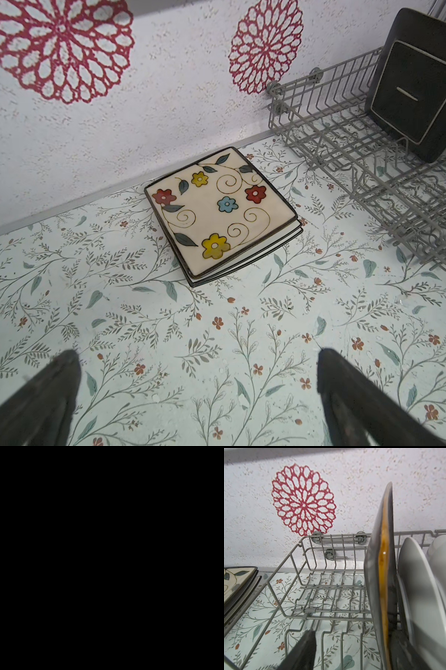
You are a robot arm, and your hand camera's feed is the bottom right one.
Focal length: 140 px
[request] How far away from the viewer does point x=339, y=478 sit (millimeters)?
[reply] I'd estimate 319 millimeters.
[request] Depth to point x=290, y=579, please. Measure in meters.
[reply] Roughly 0.411 meters.
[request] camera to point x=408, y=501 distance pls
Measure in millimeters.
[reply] It's roughly 300 millimeters from the lens.
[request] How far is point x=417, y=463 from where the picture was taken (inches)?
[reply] About 10.2 inches from the camera.
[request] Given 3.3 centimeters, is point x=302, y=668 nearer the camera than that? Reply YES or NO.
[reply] NO
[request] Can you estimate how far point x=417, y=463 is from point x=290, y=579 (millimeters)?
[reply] approx 397 millimeters
